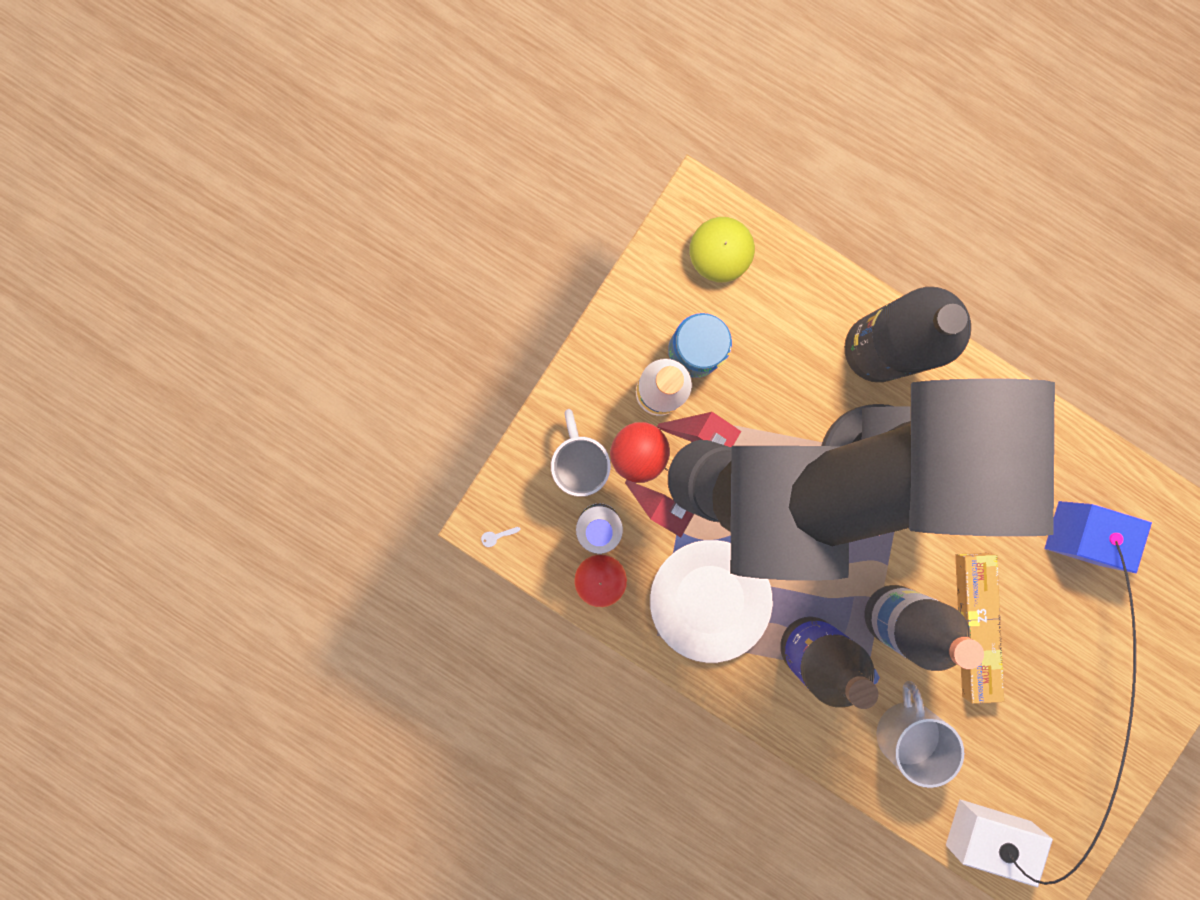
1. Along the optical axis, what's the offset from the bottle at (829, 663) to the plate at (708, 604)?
21 centimetres.
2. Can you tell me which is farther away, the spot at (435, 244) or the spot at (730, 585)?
The spot at (435, 244).
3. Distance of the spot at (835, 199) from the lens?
212 centimetres.
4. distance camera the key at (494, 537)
148 centimetres.
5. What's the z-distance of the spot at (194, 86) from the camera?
212 centimetres.
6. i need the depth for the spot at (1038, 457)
84 centimetres.
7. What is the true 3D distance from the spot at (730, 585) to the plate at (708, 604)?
4 centimetres.
